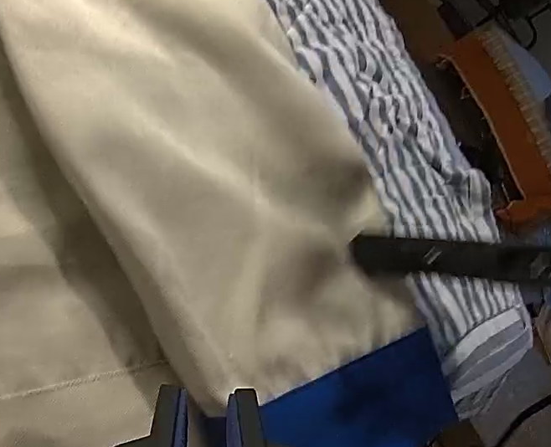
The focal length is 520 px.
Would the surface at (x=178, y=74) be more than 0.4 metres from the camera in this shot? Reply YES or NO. NO
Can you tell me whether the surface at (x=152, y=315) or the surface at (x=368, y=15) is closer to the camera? The surface at (x=152, y=315)
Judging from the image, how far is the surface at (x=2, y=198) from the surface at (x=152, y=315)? 0.064 metres
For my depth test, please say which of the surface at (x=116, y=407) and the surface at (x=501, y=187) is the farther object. The surface at (x=501, y=187)
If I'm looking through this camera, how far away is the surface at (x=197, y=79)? 0.233 metres
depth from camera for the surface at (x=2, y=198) 0.152 metres
